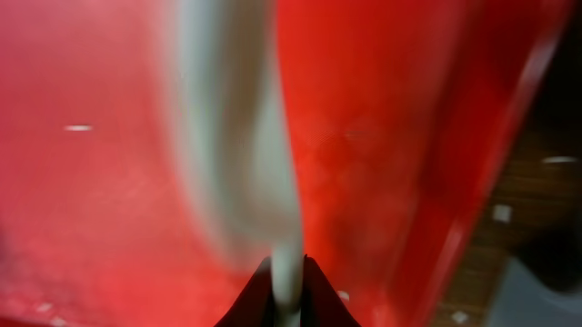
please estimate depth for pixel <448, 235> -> Somewhere near 4.4 in.
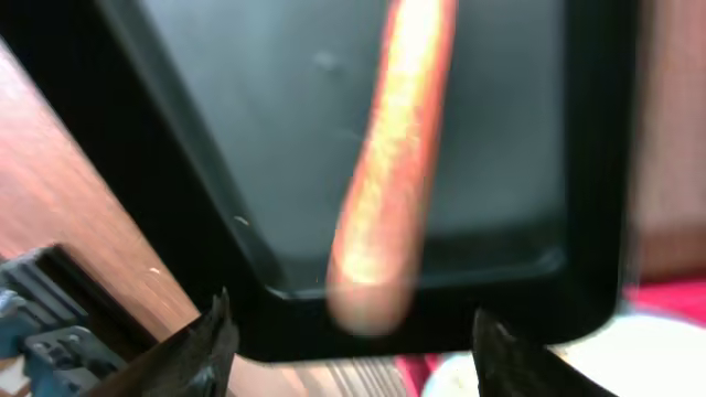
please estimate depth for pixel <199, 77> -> Somewhere near 5.9 in.
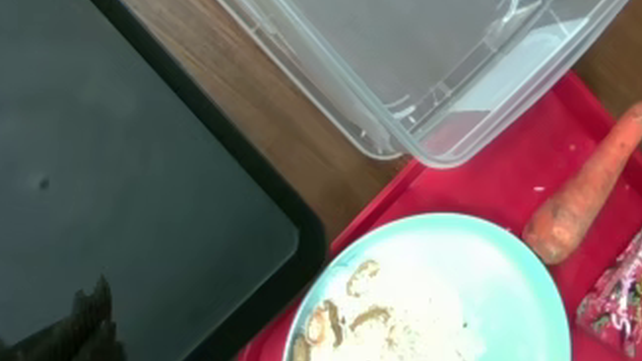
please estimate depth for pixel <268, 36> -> Somewhere near 15.2 in.
